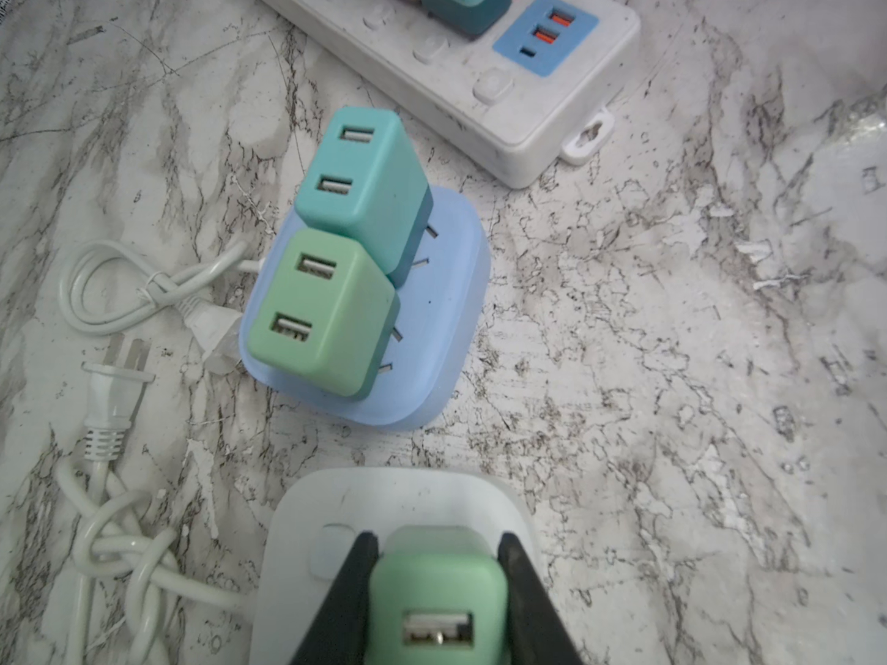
Prompt: The blue socket block at (552, 27) less wide than 2 in? True or false?
Response: True

Prompt: If I drew a straight line from the mint green plug at (438, 593) to the teal plug at (364, 195), how long would it be? Measure in inches. Round it. Reply in plain English.
Response: It comes to 4 in.

